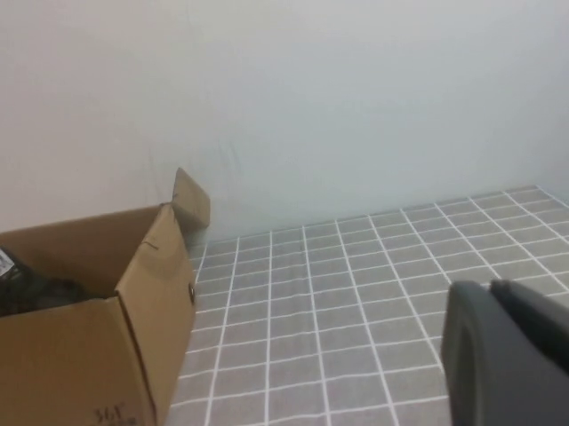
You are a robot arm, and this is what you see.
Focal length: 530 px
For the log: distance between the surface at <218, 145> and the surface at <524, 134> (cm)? 43.6 centimeters
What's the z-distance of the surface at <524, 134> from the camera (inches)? 30.2 inches
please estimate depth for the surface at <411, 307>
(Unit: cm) 53.3 centimeters
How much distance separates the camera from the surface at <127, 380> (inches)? 15.8 inches
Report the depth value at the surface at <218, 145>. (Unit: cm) 76.6 centimeters
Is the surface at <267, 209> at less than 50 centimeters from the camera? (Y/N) N
